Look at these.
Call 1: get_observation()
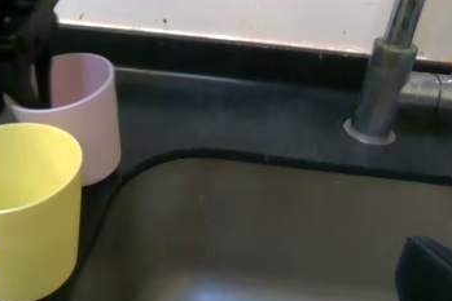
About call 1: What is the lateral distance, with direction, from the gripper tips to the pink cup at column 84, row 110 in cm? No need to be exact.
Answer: 8cm left
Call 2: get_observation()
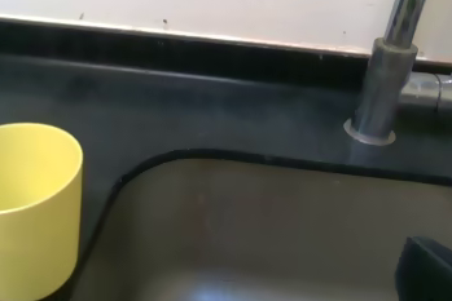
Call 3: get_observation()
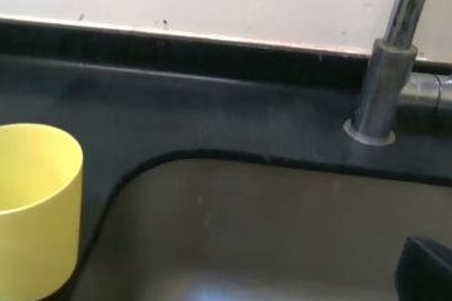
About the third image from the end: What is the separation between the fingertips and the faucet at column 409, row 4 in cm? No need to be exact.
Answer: 34cm
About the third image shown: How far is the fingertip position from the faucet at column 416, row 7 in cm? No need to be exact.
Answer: 34cm
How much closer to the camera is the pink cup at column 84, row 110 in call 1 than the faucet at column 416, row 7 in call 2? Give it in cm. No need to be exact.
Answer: 7cm
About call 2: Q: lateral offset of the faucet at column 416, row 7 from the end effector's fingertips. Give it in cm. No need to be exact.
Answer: 19cm right
